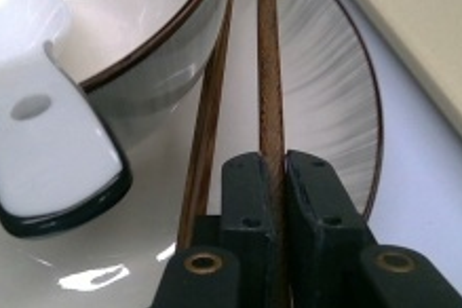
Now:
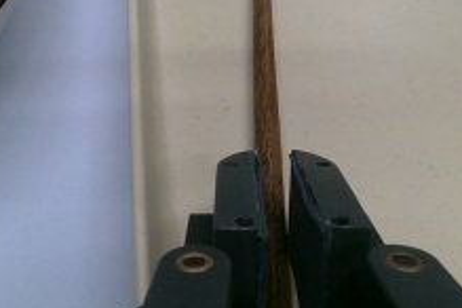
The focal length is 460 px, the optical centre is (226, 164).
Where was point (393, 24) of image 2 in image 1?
out of view
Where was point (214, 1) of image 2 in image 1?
[424, 5]
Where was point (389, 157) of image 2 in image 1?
out of view
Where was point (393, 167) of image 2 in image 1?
out of view
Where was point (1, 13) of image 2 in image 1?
[374, 76]
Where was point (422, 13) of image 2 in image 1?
out of view
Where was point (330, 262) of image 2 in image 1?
on the gripper
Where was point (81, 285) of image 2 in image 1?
out of view
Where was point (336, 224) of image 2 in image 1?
on the gripper
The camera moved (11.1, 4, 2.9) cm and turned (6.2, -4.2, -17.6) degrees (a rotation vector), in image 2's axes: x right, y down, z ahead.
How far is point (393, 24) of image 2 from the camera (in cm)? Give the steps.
Same point in image 1: out of view, so can't triangulate
Estimated depth ≈ 15.7 cm
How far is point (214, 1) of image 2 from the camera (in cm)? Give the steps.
Same point in image 1: (424, 5)
Lens distortion: small
Without the rotation = (424, 5) rotated by (-6.2, 4.2, 17.6) degrees = (492, 126)
Shift in x = 492 - 214 = 278 px
Pixels from centre = 492 - 226 = 266 px
Depth = (focal length * move right - pixels from centre * move ahead) / shift = (460 * 11.1 - 266 * 2.9) / 278 = (5106 - 771.4) / 278 = 4334.6 / 278 = 15.6 cm
